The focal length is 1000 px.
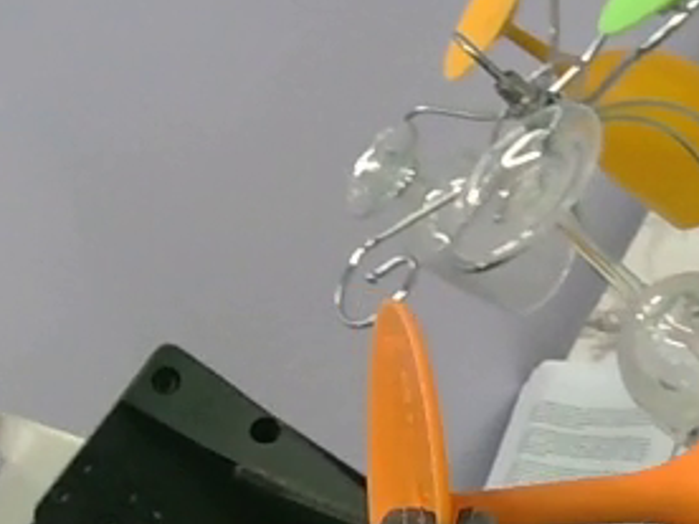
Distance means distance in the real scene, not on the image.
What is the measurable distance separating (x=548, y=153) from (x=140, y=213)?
527mm

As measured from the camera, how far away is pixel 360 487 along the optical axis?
9.62 inches

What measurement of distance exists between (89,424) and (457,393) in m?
0.328

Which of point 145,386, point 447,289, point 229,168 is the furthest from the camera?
point 447,289

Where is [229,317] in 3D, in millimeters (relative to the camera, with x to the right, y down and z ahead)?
(-99, 48, 852)

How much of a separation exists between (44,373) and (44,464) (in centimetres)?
54.0

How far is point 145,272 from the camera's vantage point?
828mm

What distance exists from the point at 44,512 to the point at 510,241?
171mm

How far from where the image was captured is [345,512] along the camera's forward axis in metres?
0.239

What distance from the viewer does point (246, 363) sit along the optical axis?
2.816 ft

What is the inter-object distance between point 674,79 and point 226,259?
430mm

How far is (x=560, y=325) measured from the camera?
3.148 ft

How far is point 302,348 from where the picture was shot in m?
0.874

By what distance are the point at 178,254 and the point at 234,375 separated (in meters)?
0.110

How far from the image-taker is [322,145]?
0.876 meters

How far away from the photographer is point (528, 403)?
901mm

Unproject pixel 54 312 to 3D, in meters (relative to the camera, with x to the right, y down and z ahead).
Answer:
(-0.226, 0.042, 0.806)

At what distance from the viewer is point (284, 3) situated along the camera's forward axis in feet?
2.828

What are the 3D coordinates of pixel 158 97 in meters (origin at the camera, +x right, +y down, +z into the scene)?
(-0.147, -0.126, 0.829)

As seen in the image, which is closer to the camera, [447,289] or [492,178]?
[492,178]

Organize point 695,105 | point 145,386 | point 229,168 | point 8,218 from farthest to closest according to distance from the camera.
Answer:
1. point 229,168
2. point 8,218
3. point 695,105
4. point 145,386

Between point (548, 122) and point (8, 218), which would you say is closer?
point (548, 122)
